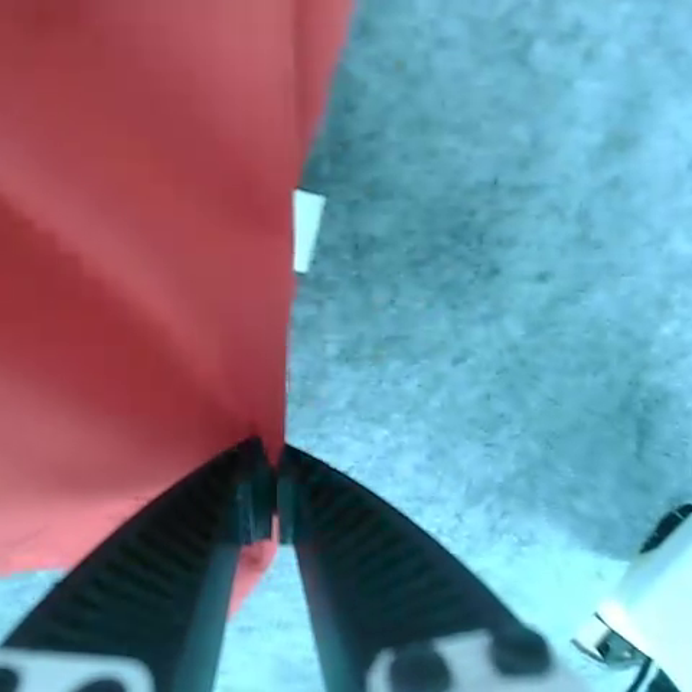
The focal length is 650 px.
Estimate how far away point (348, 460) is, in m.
0.162
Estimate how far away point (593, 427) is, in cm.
18.4
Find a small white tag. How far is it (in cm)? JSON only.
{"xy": [304, 229], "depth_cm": 12.4}
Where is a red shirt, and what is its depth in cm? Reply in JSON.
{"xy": [68, 290], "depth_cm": 10.9}
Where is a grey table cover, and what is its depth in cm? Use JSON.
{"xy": [542, 260], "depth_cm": 14.7}
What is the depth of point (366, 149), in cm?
12.0
